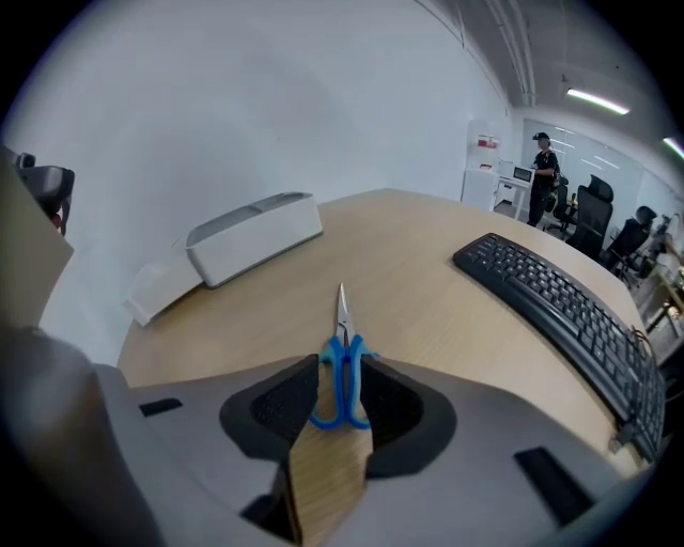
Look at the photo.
<question>Is the surface at (x=210, y=326) more than 360 millimetres from where the picture was taken? True or false?</question>
<answer>false</answer>
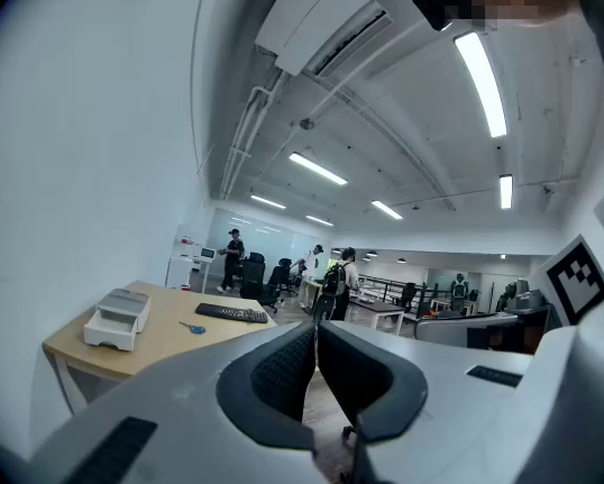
<question>Is the surface at (x=270, y=124) more than 1000 millimetres from where the picture was taken? True or false?</question>
<answer>true</answer>
